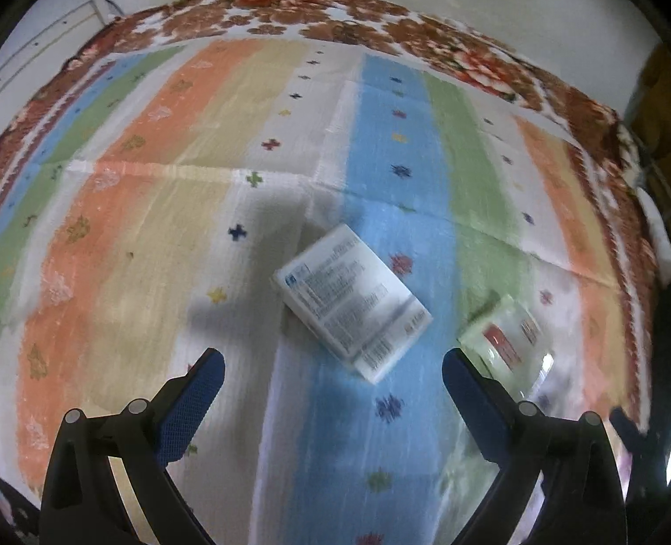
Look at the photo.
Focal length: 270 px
For this image, determine the depth of the surface at (398, 492). Give it in inches. No need to be exact. Answer: Approx. 6 inches.
Compute the norm of the vector from the surface at (137, 120) to the surface at (398, 492). Give it in inches. No need to be exact. Answer: Approx. 20 inches.
Taking the surface at (374, 458) as the reference, how far behind it is the surface at (137, 120) in depth? Give it in inches. No need to be exact. Answer: Approx. 4 inches.
Judging by depth only, is the surface at (498, 400) nearer to the viewer than the surface at (282, 327)? Return a boolean. Answer: True
Tell me the distance between the camera and the surface at (349, 290). Give it in inches. No need to be exact. Answer: Approx. 7 inches.
